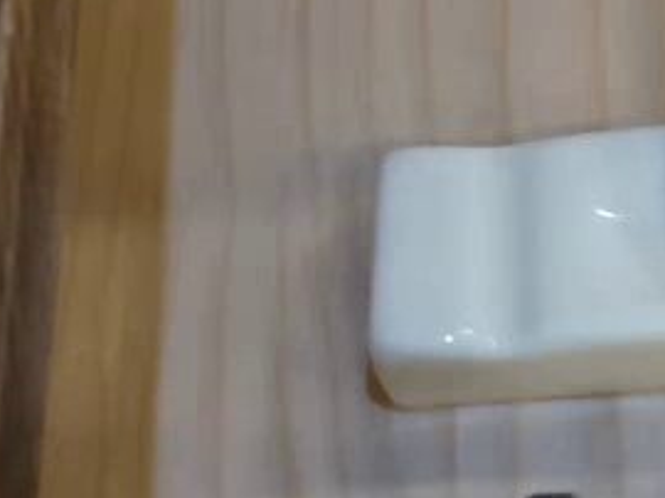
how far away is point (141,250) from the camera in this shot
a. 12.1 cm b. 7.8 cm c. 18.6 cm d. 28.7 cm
d
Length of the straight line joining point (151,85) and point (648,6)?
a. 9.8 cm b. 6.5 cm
a
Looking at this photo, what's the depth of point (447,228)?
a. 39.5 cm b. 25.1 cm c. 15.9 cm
b
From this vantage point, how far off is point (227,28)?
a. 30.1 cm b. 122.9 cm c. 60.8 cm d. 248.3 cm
a
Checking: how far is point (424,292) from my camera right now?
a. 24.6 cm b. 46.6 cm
a
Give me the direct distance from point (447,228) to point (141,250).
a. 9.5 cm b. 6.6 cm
b
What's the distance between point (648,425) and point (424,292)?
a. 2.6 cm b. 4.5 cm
b
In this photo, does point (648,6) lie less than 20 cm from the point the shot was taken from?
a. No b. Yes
a
